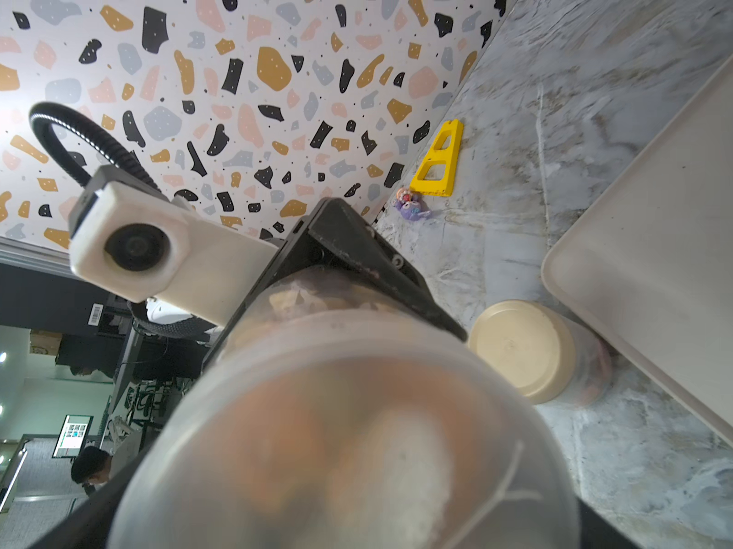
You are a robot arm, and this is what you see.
How much extra depth does point (396, 93) have over point (468, 210) in meters?

Approx. 0.127 meters

If I'm looking through this camera, how far away is point (697, 184) in meters?

Approx. 0.309 meters

In this picture, how far from the camera is point (116, 184) in meters?

Approx. 0.097 meters

Measure the straight-line distance from point (693, 428) to point (116, 184). Answer in meters.

Approx. 0.413 meters

